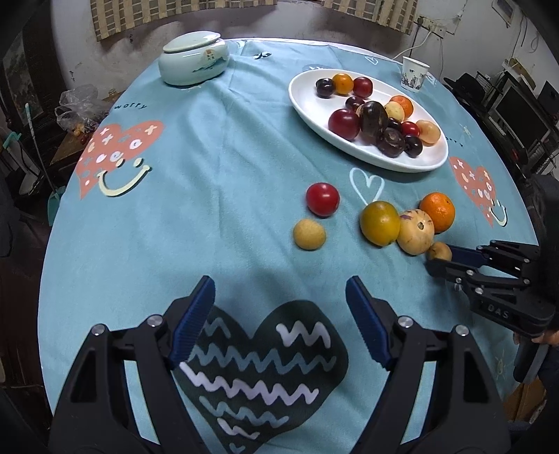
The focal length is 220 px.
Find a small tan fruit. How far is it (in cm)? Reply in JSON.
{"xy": [309, 234], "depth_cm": 16.9}
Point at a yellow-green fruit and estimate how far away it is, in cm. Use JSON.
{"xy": [380, 222], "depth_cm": 16.9}
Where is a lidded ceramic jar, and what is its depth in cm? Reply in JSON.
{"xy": [194, 58], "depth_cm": 25.3}
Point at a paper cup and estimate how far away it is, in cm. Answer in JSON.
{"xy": [413, 74], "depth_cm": 33.9}
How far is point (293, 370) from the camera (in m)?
0.133
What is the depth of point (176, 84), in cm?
29.2
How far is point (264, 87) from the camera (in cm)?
29.7
